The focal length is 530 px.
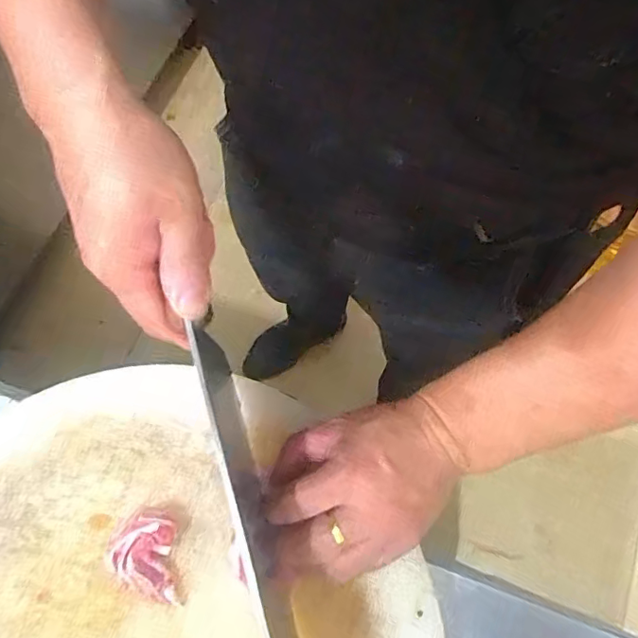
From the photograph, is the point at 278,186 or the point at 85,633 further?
the point at 278,186

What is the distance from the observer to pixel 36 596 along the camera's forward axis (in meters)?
0.331

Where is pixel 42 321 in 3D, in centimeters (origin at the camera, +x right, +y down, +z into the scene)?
(-64.8, 0.6, 124.5)

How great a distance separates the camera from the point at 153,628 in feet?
1.080

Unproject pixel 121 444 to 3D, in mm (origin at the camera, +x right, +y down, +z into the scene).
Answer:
(-134, 85, 363)

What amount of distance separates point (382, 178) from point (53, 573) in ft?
1.327

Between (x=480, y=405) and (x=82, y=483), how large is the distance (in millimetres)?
263

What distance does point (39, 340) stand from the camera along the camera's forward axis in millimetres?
1232

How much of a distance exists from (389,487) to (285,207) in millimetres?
306

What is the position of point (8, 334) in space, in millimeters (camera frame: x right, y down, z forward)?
(-689, 35, 1184)

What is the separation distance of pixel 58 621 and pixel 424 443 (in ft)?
0.819

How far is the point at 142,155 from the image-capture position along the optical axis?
0.825 ft

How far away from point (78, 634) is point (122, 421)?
0.130 metres

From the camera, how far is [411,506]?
1.029 feet

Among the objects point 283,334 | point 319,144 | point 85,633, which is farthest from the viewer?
point 283,334

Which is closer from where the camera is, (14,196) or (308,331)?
(308,331)

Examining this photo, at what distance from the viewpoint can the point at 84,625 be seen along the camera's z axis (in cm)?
32.8

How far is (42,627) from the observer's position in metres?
0.325

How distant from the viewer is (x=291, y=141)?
1.609 ft

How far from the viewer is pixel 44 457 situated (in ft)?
1.173

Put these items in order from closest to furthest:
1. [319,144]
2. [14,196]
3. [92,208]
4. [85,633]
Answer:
[92,208], [85,633], [319,144], [14,196]

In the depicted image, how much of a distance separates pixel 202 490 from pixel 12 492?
0.404 feet

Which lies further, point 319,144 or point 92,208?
point 319,144
